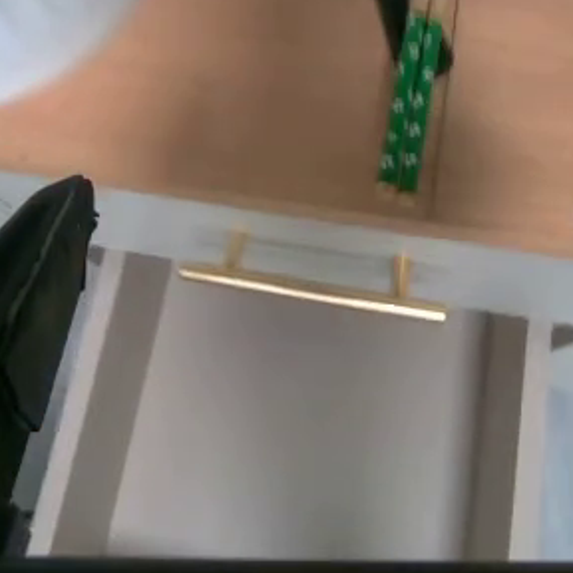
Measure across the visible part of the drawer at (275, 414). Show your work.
True size ≈ 34.7 cm
Endpoints: (65, 402), (541, 431)
Size in the image = sqrt((541 - 65)^2 + (431 - 402)^2) = 477 px
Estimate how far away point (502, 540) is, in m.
0.465
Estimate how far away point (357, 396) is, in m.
0.601
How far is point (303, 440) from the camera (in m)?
0.597
